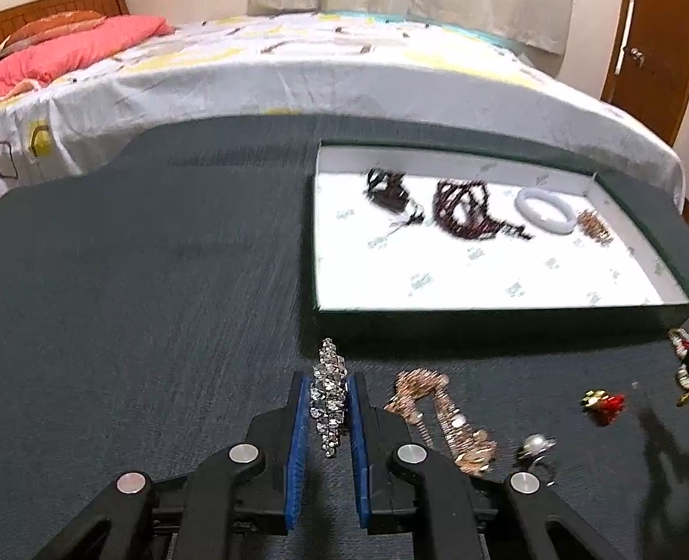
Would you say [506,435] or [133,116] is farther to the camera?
[133,116]

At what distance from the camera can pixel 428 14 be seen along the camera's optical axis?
4.656ft

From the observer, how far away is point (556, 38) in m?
1.386

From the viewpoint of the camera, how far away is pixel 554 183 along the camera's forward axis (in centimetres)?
35.3

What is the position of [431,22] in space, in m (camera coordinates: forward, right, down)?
(1.447, 0.442, -1.278)

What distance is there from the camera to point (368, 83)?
0.503 metres

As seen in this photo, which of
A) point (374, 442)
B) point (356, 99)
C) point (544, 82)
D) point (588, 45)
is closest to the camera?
point (374, 442)

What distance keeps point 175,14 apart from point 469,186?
209.0cm

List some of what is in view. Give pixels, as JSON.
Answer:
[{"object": "wooden door", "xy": [654, 12]}]

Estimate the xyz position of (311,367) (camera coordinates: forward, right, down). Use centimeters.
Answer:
(19.1, -1.7, 4.7)

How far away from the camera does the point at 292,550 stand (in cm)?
12.2

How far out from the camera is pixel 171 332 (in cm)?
20.0

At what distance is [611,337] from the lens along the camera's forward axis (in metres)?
0.214

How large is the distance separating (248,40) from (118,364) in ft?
2.821

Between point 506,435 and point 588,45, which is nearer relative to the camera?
point 506,435

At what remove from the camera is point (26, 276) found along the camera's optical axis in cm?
22.4

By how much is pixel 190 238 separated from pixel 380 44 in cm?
67.9

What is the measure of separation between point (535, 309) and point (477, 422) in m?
0.069
